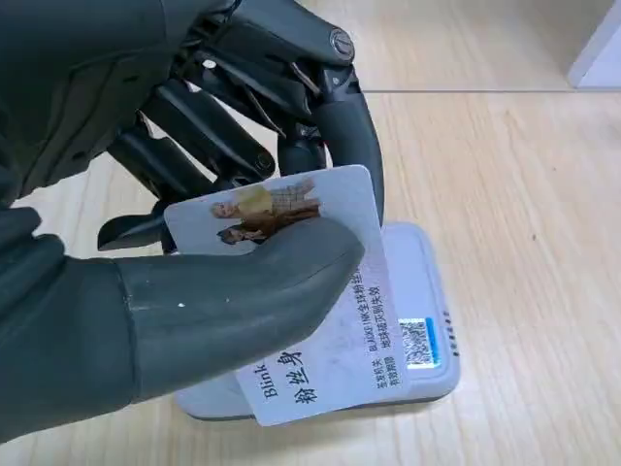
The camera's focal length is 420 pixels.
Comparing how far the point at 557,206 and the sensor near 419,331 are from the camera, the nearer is the sensor near 419,331.
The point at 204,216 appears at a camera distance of 12.8 centimetres.
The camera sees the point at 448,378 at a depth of 18.4 centimetres.
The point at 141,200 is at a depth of 26.1 centimetres.
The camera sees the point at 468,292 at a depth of 23.4 centimetres.
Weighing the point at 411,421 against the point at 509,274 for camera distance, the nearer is the point at 411,421.
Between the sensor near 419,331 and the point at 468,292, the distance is 5.9 centimetres.
